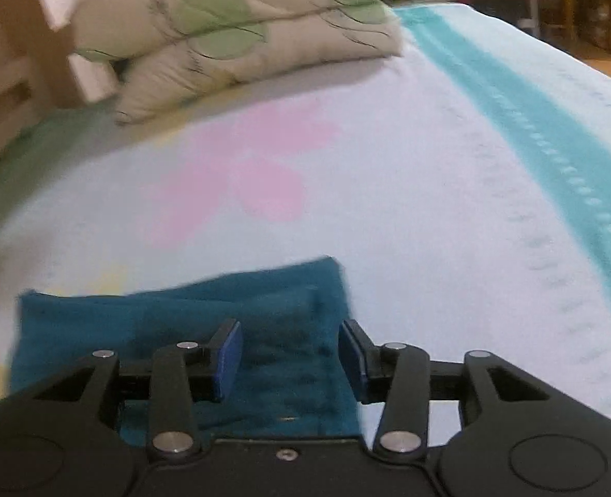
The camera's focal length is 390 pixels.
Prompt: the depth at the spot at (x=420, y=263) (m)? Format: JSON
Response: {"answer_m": 0.279}

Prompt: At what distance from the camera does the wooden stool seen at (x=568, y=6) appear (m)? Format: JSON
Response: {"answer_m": 1.183}

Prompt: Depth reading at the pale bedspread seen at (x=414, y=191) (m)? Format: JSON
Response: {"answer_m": 0.339}

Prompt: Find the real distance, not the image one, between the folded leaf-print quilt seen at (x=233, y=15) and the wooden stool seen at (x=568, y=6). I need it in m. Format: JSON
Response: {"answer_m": 1.601}

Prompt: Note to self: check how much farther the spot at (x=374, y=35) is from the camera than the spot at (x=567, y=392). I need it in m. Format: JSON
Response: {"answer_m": 0.381}

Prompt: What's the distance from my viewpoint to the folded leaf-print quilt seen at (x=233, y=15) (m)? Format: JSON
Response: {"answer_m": 0.543}

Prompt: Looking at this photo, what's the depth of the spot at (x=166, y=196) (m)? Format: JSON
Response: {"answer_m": 0.445}

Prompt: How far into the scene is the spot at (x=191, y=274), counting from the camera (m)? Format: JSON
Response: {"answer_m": 0.331}

